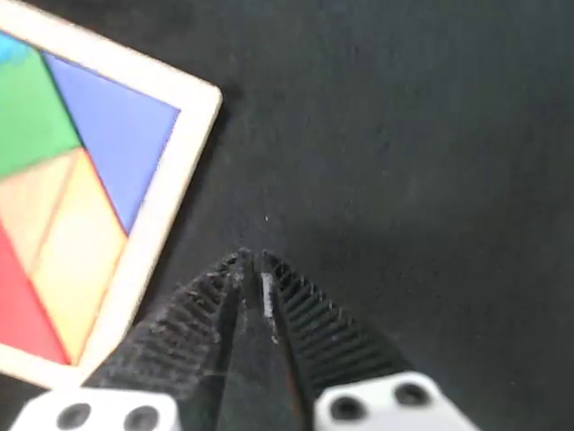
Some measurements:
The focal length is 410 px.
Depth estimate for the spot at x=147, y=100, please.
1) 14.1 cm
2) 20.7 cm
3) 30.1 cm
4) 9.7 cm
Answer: 1) 14.1 cm
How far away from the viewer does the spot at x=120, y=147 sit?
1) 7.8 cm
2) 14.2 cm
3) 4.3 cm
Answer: 2) 14.2 cm
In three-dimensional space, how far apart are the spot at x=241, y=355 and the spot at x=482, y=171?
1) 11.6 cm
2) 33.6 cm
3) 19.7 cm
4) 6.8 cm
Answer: 1) 11.6 cm
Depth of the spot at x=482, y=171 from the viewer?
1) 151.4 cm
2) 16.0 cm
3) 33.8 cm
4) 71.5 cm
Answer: 2) 16.0 cm
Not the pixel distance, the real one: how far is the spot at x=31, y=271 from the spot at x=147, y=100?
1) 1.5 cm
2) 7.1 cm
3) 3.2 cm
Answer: 2) 7.1 cm
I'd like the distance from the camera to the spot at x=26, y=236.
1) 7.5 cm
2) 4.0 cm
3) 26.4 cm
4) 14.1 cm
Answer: 4) 14.1 cm
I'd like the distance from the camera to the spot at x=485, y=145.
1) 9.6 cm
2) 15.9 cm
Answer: 2) 15.9 cm
